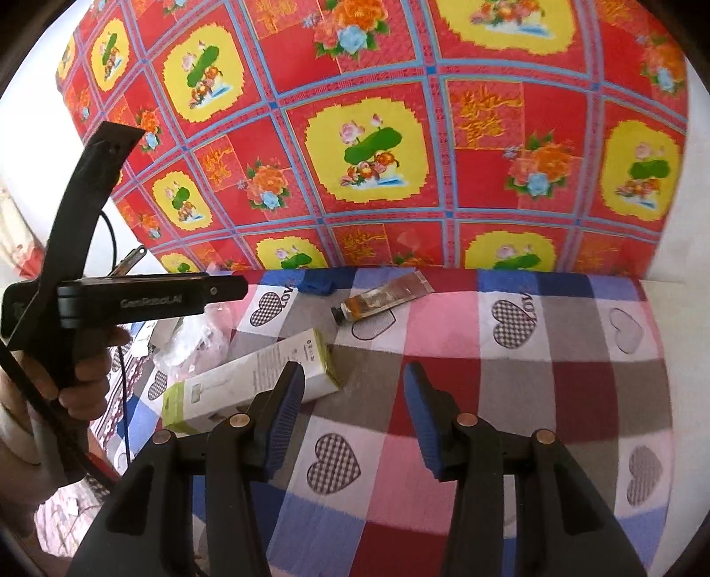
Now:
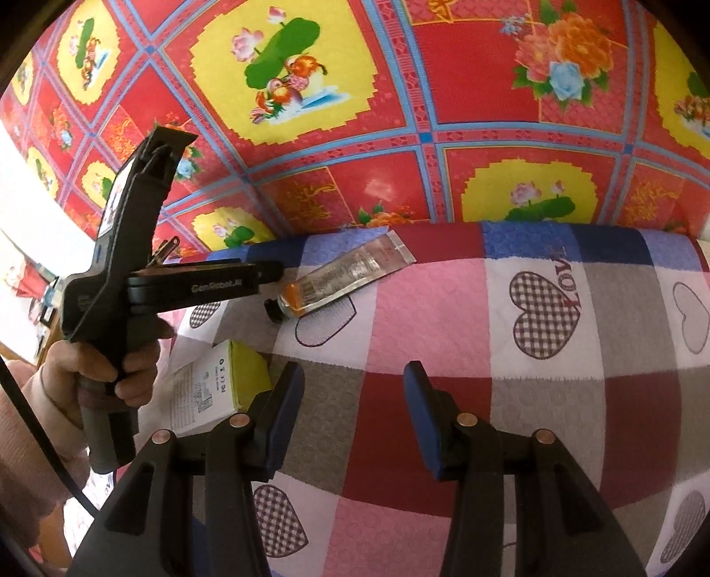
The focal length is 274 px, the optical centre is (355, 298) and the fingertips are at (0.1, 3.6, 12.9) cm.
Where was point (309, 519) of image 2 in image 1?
[362, 454]
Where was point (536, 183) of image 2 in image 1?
[513, 245]
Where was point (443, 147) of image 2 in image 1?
[459, 221]
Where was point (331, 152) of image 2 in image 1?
[388, 215]
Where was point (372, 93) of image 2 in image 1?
[422, 184]
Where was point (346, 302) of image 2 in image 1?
[388, 313]
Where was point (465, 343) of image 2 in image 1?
[464, 339]
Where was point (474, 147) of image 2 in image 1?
[477, 222]
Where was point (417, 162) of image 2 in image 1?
[441, 228]
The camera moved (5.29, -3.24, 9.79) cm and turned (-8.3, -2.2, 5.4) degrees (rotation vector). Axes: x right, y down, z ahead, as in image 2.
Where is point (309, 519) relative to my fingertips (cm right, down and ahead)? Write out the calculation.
Same point in image 1: (362, 454)
Lens distortion: too large to triangulate
Depth ≈ 12.2 cm
Right of the camera ≈ -2.8 cm
Down from the camera ≈ 13.2 cm
From the fingertips = (right, down, depth) - fingertips = (-2.8, 13.2, 12.2) - (0.1, 3.6, 12.9) = (-2.9, 9.6, -0.7) cm
If I closed now, would that point be between the fingertips? no
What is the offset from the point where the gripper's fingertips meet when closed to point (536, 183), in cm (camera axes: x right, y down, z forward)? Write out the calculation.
Same point in image 1: (513, 245)
Lens distortion: too large to triangulate
Depth ≈ 14.7 cm
Right of the camera ≈ 12.5 cm
Down from the camera ≈ -8.0 cm
From the fingertips = (right, down, depth) - fingertips = (12.5, -8.0, 14.7) - (0.1, 3.6, 12.9) = (12.4, -11.6, 1.8) cm
If I closed now, would that point be between the fingertips? no
